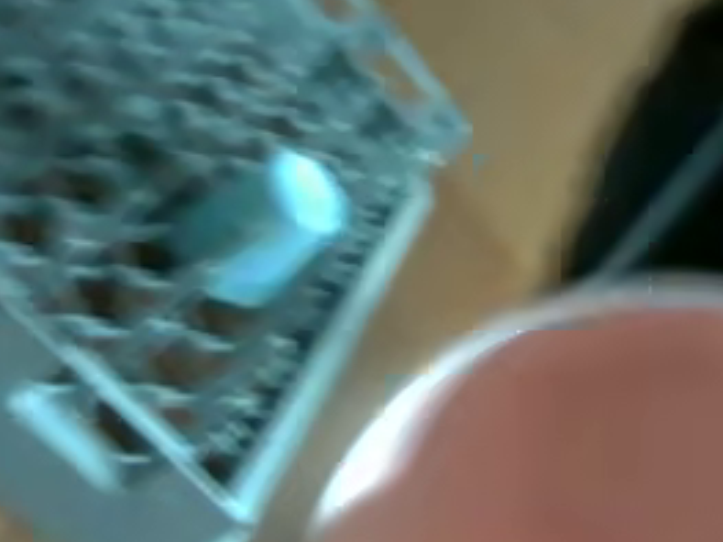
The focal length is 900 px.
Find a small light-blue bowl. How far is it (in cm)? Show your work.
Pixel: (268, 215)
Edges: (198, 278), (332, 178)
Apparent size = √((332 - 198)² + (278 - 178)²) = 167 px
Real size ≈ 10.2 cm
Distance = focal length × real size / apparent size = 900 × 10.2 / 167 = 55.0 cm
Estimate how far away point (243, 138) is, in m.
0.653
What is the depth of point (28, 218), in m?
0.493
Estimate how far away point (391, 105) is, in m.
0.792
